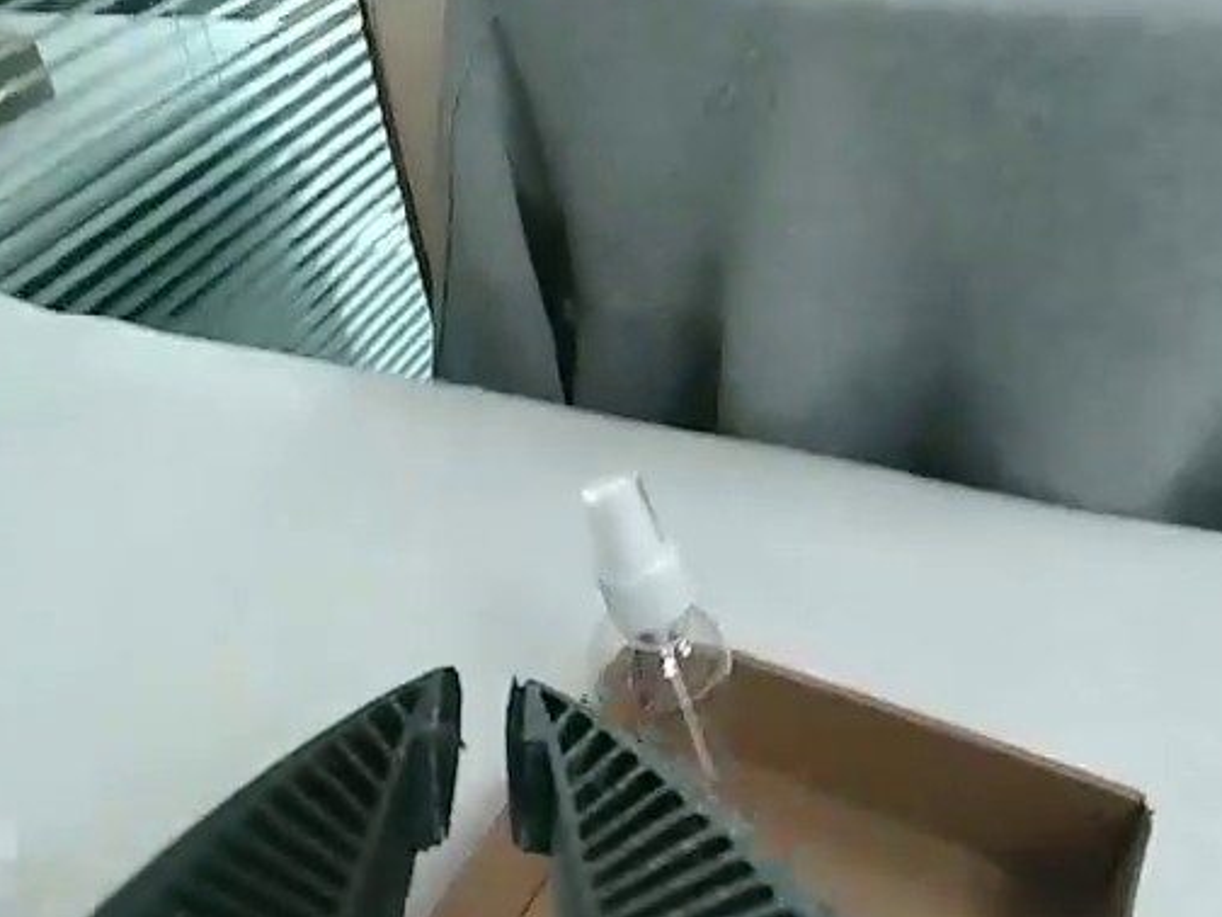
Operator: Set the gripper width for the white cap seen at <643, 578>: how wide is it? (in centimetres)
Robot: About 2.0 centimetres
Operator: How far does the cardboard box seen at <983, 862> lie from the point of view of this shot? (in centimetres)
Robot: About 35.5 centimetres
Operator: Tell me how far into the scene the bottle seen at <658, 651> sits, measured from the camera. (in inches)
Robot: About 11.8 inches
